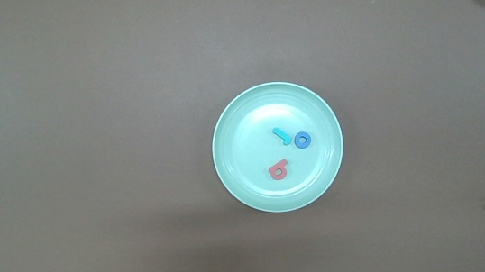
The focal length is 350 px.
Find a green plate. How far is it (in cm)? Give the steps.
Pixel: (277, 141)
Endpoints: (213, 146), (343, 146)
Apparent size = 343 - 213 = 130 px
Actual size ≈ 19.6 cm
Distance from the camera = focal length × actual size / apparent size = 350 × 19.6 / 130 = 52.8 cm
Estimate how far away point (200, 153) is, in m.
0.56
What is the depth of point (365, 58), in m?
0.53
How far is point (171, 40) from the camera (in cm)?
54.0
